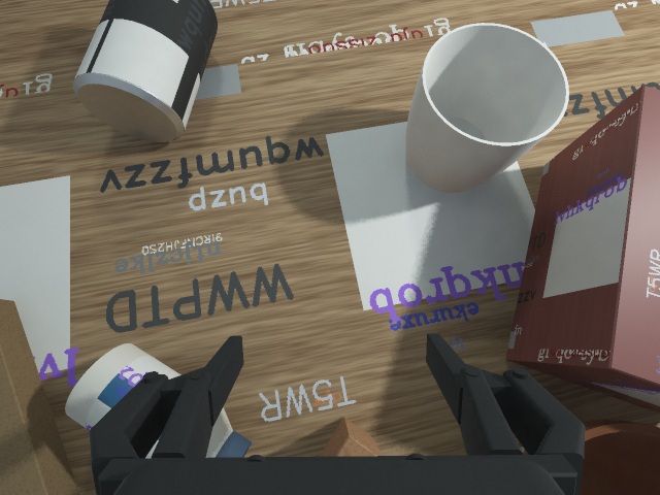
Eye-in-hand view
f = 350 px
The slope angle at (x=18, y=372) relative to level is 90 deg.
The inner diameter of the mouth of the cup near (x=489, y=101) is 3 in.
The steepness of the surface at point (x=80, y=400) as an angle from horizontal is 16 deg.
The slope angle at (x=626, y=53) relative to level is 0 deg.
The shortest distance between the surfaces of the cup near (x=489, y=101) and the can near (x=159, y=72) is 6 in.
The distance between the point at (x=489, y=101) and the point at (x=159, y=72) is 10 in.
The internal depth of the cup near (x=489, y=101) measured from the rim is 3 in.
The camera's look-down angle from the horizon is 75 deg.
